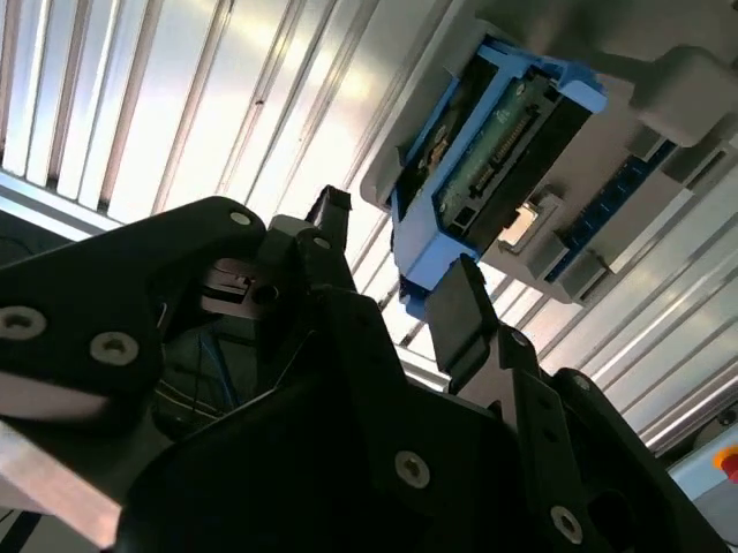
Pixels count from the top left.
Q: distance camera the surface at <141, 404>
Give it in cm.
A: 6.5cm from the camera.
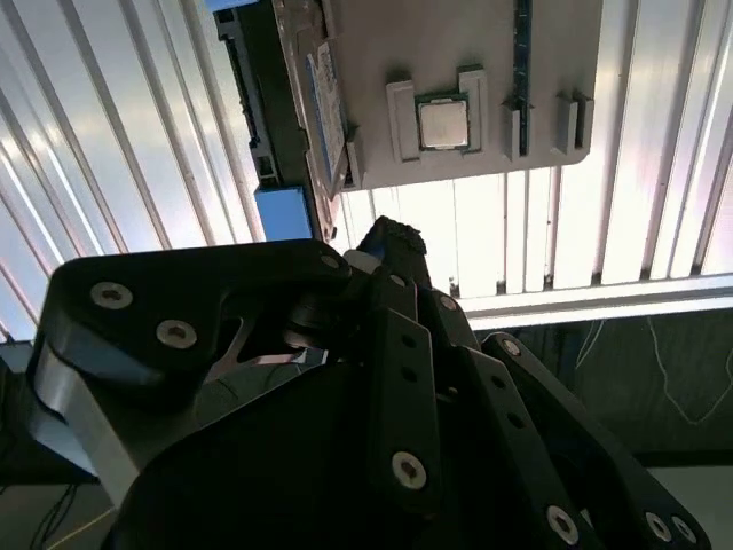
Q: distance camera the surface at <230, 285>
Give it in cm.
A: 9.1cm from the camera.
